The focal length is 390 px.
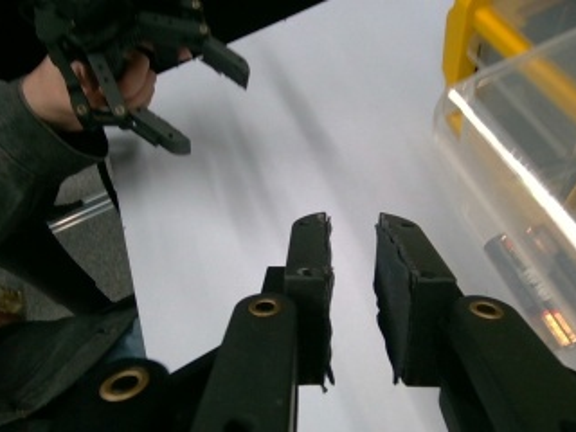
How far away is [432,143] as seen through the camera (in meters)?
0.35

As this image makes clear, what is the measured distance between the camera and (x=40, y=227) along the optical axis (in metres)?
0.51

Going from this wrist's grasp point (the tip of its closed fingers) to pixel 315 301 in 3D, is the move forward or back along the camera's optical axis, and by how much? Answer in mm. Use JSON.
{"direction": "back", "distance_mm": 35}

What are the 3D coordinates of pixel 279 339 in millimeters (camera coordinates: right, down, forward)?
(-1, 20, 63)

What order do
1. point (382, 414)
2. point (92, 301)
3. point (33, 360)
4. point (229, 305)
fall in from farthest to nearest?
point (92, 301), point (33, 360), point (229, 305), point (382, 414)

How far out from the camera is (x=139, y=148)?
442mm

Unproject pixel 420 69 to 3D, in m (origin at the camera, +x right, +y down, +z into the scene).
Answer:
(0.139, -0.154, 0.402)

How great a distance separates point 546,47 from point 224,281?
27.7cm

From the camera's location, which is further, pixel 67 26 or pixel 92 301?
pixel 92 301

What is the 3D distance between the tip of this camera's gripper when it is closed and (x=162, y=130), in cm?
19.1

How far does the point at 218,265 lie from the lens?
34.4 centimetres

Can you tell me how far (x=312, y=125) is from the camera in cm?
39.9

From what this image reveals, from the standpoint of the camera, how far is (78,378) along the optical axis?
0.39m

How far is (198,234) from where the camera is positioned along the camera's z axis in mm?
366

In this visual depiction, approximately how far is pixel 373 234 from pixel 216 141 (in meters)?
0.20

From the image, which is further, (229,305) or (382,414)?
(229,305)

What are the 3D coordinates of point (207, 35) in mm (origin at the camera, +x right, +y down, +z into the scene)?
(-58, -133, 291)

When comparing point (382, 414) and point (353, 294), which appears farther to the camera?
point (353, 294)

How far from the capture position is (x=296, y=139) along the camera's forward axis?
394 mm

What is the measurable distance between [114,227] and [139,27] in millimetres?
1073

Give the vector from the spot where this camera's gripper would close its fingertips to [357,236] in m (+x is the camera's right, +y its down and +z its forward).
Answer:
(0.042, 0.011, 0.213)

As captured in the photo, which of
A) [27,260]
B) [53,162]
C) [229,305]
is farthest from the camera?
[27,260]

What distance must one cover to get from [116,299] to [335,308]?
0.99 meters

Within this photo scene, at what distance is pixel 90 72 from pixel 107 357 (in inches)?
10.97

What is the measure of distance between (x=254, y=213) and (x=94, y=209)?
1090 mm

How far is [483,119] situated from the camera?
0.12 metres

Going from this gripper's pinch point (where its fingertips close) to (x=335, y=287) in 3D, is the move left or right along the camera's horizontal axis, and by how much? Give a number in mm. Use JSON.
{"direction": "right", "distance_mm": 22}
